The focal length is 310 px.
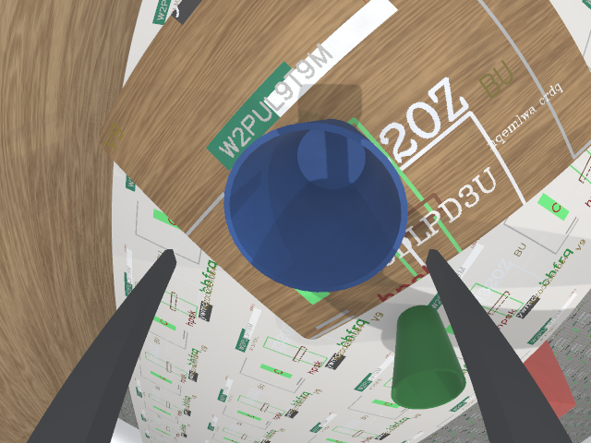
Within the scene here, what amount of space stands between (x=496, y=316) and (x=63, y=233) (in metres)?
0.833

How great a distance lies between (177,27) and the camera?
20.7 centimetres

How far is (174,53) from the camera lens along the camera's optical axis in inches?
8.58

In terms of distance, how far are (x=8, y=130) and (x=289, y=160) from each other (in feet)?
1.646

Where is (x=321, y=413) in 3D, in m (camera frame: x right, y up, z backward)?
(0.041, -0.296, -0.409)

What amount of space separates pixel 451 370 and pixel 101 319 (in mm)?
1068

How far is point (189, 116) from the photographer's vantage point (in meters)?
0.241

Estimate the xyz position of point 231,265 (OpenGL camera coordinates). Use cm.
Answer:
(-6.5, -4.4, -30.3)

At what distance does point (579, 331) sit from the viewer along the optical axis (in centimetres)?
125.3

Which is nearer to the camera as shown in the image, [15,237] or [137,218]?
[137,218]

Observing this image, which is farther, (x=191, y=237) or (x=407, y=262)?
(x=191, y=237)

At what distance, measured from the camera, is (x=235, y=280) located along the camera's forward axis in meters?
0.313

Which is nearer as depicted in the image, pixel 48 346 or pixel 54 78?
pixel 54 78

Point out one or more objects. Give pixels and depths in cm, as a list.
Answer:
- cup [316, 206]: 22.0 cm

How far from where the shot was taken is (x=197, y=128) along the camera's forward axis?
0.805 feet

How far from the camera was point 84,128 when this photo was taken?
0.536 m

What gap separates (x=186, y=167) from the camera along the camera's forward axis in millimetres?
263

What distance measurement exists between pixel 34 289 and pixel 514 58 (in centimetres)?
89.1
